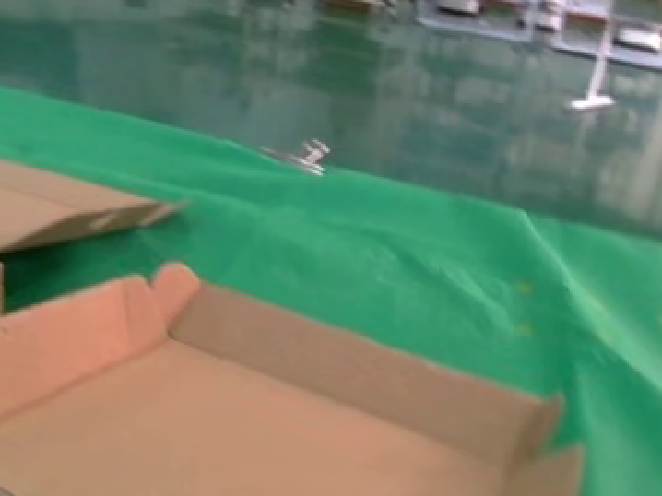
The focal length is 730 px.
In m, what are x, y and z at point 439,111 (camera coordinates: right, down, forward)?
(0.487, -0.610, 3.236)

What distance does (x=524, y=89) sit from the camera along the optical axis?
3.56 meters

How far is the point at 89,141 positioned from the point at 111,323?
0.37 meters

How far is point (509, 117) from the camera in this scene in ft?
10.58

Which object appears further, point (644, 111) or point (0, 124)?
point (644, 111)

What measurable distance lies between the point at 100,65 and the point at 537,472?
3474 millimetres

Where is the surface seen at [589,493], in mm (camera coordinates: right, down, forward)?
(134, 128, 370)

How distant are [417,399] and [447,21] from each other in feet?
14.25

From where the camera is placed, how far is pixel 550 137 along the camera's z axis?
3.07m

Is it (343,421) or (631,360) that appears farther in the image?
(631,360)

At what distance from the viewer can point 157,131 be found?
76.9cm

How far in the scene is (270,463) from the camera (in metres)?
0.35

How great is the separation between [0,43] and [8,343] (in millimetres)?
3729

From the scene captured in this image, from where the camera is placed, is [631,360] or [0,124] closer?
[631,360]

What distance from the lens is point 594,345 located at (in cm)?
49.2

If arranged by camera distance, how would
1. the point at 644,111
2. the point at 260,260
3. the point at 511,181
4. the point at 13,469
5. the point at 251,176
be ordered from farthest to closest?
1. the point at 644,111
2. the point at 511,181
3. the point at 251,176
4. the point at 260,260
5. the point at 13,469

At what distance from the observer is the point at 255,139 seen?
2848 mm

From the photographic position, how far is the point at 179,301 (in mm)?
470

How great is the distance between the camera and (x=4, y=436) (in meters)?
0.33

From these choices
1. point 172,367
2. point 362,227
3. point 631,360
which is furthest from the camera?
point 362,227

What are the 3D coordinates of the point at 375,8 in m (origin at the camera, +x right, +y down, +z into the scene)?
(0.286, -1.541, 4.661)

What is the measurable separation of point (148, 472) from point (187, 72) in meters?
3.31

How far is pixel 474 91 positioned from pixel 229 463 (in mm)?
3334
